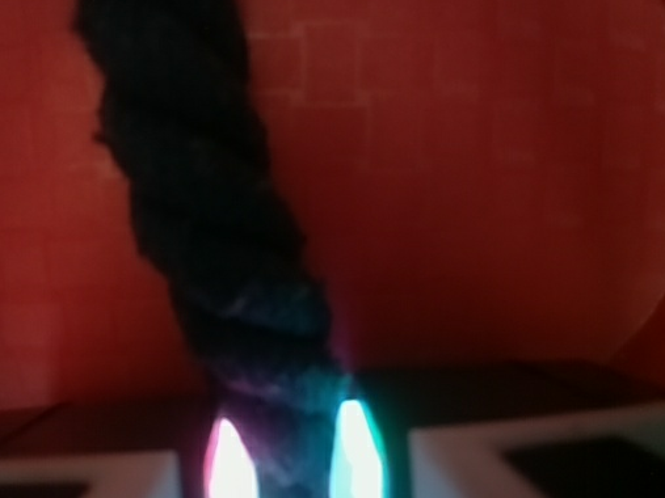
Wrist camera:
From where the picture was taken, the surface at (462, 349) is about 0.067 m away.
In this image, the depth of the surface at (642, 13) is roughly 0.061 m.
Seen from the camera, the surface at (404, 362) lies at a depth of 0.067 m.
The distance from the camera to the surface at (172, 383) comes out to 0.064 m.
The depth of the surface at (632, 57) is 0.062 m.
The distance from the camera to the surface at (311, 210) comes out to 0.061 m.
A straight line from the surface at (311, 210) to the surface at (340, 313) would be 0.016 m long.
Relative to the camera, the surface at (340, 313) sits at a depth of 0.065 m.
